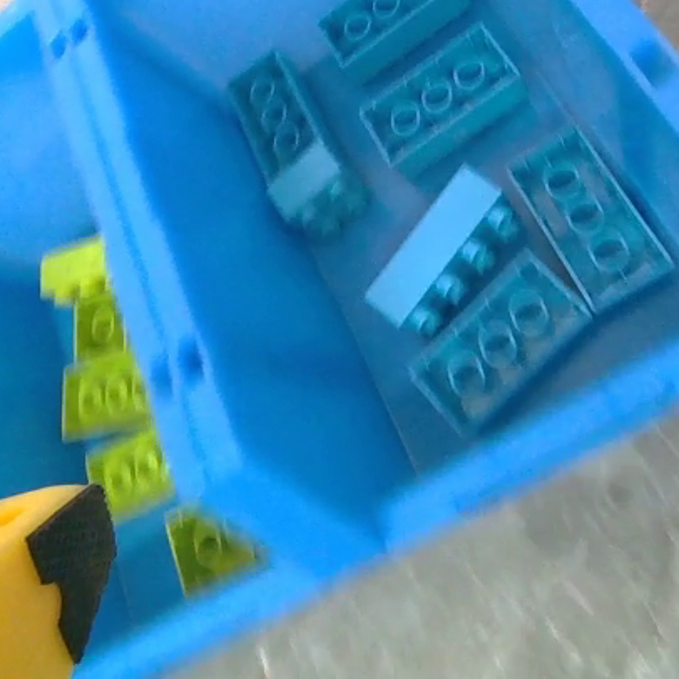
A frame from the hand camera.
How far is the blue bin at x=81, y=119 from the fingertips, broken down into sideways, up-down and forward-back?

Should be 11.1 centimeters left, 2.3 centimeters up and 15.0 centimeters forward.

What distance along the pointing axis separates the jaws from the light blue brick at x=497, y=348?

Estimated 13.8 centimeters.

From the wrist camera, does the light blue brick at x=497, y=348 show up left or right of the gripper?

The answer is right.

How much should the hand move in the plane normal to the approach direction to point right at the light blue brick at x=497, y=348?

The sideways and vertical offset from the gripper's axis to the light blue brick at x=497, y=348 is 3.2 centimeters right and 5.9 centimeters down.

